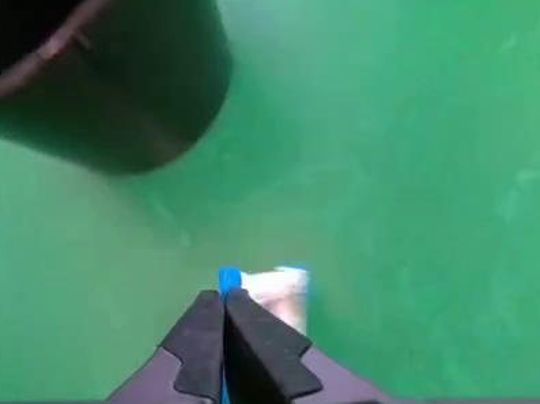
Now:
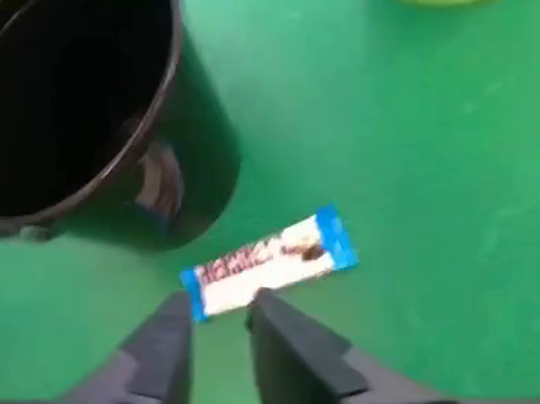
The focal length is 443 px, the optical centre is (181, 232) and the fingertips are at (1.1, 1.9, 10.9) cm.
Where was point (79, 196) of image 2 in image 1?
[11, 80]
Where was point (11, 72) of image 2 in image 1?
out of view
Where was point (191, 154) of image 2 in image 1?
[161, 55]
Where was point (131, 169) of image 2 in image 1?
[80, 56]
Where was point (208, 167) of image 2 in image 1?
[188, 79]
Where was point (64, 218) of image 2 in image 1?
out of view
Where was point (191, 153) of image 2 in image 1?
[161, 53]
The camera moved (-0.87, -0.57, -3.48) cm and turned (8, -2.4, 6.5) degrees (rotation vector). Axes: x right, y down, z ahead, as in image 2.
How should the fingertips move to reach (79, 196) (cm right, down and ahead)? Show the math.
In image 1: (11, 80)
Lens distortion: small
Without the rotation = (11, 80) rotated by (-8, 2.4, -6.5) degrees = (25, 166)
Parallax in x = 25 - 79 = -54 px
Pixels from centre = 25 - 181 = -156 px
Depth = (focal length * move right - pixels from centre * move ahead) / parallax = (443 * (-0.87) - (-156) * (-3.48)) / (-54) = (-385.41 - 542.88) / (-54) = -928.29 / (-54) = 17.2 cm
Right of the camera = (x - centre x) * depth / focal length = (79 - 181) * 17.2 / 443 = -4.0 cm
Down from the camera = (y - centre y) * depth / focal length = (196 - 232) * 17.2 / 443 = -1.4 cm
From the fingertips = (right, down, depth) - fingertips = (-4.0, -1.4, 17.2) - (1.1, 1.9, 10.9) = (-5.1, -3.3, 6.3) cm
Between the fingers? no
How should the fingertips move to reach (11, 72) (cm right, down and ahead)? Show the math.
In image 1: out of view, so can't triangulate
Depth by eye ≈ 25.7 cm
Right of the camera = (x - centre x) * depth / focal length = (11 - 181) * 25.7 / 443 = -9.9 cm
Down from the camera = (y - centre y) * depth / focal length = (72 - 232) * 25.7 / 443 = -9.3 cm
From the fingertips = (right, down, depth) - fingertips = (-9.9, -9.3, 25.7) - (1.1, 1.9, 10.9) = (-11.0, -11.2, 14.8) cm
Between the fingers? no
